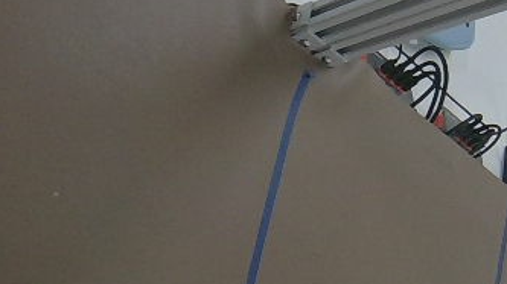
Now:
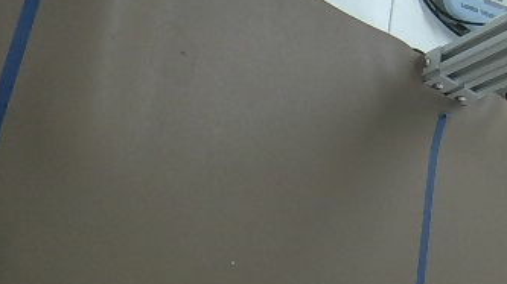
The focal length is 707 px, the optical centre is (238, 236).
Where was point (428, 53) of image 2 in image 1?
[300, 7]
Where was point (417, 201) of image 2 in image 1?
[270, 157]
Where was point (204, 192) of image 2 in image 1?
[32, 112]
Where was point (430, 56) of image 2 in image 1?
[301, 10]
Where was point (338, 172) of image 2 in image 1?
[188, 114]
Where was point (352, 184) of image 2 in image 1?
[202, 129]
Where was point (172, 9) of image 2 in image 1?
out of view
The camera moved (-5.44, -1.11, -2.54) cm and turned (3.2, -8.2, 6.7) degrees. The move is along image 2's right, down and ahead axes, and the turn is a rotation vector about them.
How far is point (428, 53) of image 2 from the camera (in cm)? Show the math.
Same point in image 1: (300, 7)
Lens distortion: small
With the camera's turn undone = (300, 7) rotated by (-3.2, 8.2, -6.7) degrees = (377, 34)
Disparity in x = 377 − 428 = -51 px
Pixels from centre = 377 − 238 = 139 px
Depth = (focal length × move right − pixels from centre × move ahead) / disparity = (707 × (-5.44) − 139 × (-2.54)) / (-51) = (-3846.08 − (-353.06)) / (-51) = -3493.02 / (-51) = 68.5 cm
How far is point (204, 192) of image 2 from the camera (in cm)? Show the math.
Same point in image 1: (32, 112)
Lens distortion: small
With the camera's turn undone = (32, 112) rotated by (-3.2, 8.2, -6.7) degrees = (129, 174)
Disparity in x = 129 − 204 = -75 px
Pixels from centre = 129 − 238 = -109 px
Depth = (focal length × move right − pixels from centre × move ahead) / disparity = (707 × (-5.44) − (-109) × (-2.54)) / (-75) = (-3846.08 − 276.86) / (-75) = -4122.94 / (-75) = 55.0 cm
